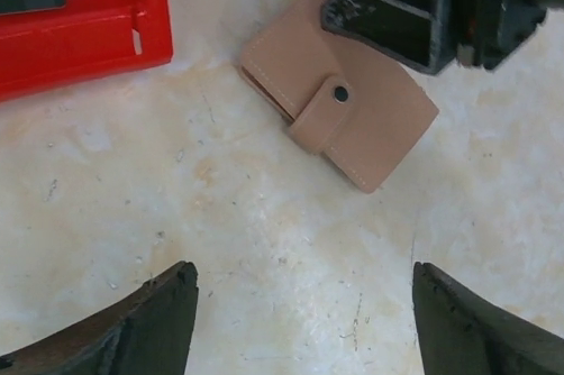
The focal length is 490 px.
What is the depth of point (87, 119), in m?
0.23
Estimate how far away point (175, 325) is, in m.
0.13
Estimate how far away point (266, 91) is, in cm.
26.2
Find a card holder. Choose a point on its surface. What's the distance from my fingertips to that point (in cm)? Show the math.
Where the fingertips would meet: at (303, 275), depth ≈ 14.9 cm
Card holder: at (360, 111), depth ≈ 27.6 cm
Ahead = object depth - fingertip depth = 27.6 - 14.9 = 12.7 cm
Right of the fingertips ≈ 3.2 cm
Down from the fingertips ≈ -7.7 cm
Distance = √(ahead² + right² + down²) = √(12.7² + 3.2² + (-7.7)²) = 15.2 cm
